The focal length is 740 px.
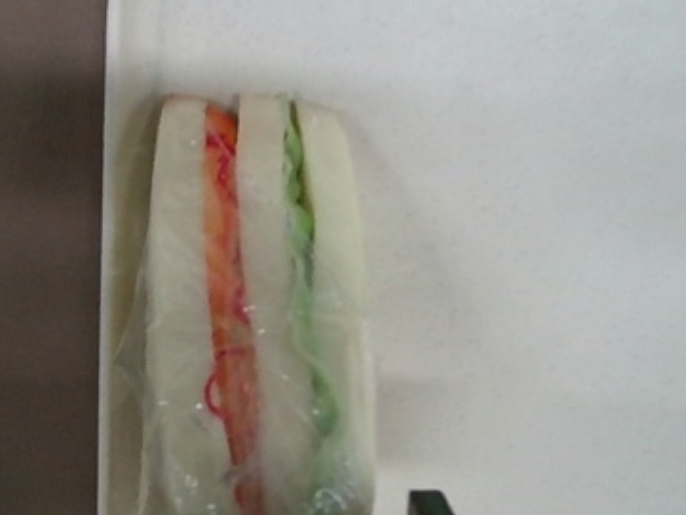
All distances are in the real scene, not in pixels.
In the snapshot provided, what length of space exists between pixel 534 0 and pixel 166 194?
0.109 m

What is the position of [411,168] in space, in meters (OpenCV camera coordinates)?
(0.019, -0.025, 0.206)

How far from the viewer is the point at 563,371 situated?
224mm

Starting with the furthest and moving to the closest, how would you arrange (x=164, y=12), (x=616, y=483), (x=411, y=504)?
(x=616, y=483), (x=164, y=12), (x=411, y=504)

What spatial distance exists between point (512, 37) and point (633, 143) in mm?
45

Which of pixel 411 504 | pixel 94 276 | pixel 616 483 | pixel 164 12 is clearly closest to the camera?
pixel 411 504

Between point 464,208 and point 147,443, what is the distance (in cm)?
10.8

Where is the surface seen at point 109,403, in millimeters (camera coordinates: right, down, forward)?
(-71, 44, 220)

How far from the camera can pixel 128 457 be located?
0.223 m

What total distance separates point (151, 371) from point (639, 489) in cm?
16.5

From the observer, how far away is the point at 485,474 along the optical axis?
0.232 m

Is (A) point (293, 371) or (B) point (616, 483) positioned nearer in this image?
(A) point (293, 371)

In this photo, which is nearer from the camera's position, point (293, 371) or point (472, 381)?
point (293, 371)

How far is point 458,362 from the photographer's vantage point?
22.2cm

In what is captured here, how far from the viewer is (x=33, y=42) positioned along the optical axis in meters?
0.193

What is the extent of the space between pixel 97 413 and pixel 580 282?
15.0 cm

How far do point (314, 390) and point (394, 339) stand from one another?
0.226 ft

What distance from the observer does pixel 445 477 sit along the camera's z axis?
23.2 centimetres

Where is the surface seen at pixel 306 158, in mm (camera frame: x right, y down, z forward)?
(-9, -24, 179)

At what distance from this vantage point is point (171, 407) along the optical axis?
150 mm

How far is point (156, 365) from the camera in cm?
15.2

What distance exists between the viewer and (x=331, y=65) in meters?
0.197

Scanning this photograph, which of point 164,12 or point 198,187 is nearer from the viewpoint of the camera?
point 198,187
